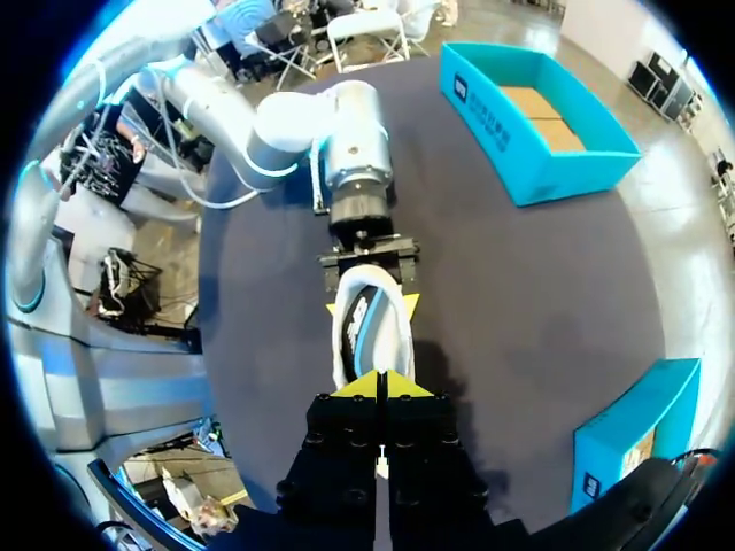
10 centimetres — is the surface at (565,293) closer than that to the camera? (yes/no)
No
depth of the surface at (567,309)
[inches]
Its depth is about 12.1 inches.
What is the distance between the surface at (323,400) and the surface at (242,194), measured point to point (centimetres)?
roughly 51.6 centimetres
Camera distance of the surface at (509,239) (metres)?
Around 0.345 metres.
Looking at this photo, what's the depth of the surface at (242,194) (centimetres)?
Roughly 44.1 centimetres.
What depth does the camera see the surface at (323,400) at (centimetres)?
That's 8.5 centimetres.
